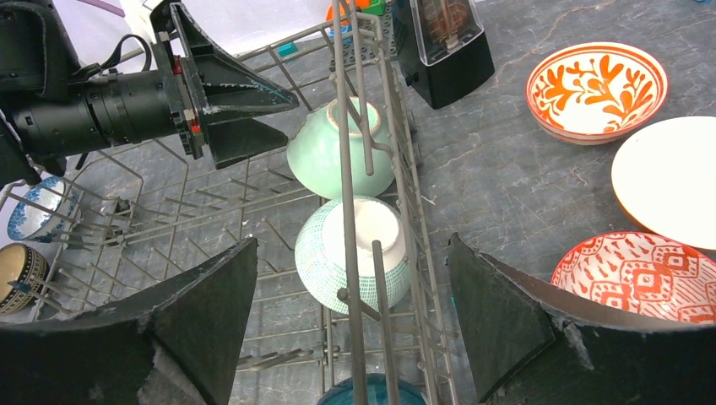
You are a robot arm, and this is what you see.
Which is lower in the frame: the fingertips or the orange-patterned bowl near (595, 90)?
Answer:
The fingertips.
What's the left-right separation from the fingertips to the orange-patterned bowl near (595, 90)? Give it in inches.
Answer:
Right 10.0 in.
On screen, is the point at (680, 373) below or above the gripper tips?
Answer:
Below.
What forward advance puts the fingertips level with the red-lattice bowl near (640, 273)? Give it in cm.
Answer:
6.0 cm.
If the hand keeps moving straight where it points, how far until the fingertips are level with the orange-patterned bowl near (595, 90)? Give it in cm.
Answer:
25.1 cm.
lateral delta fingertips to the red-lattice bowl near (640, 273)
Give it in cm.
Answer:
Right 23.2 cm.
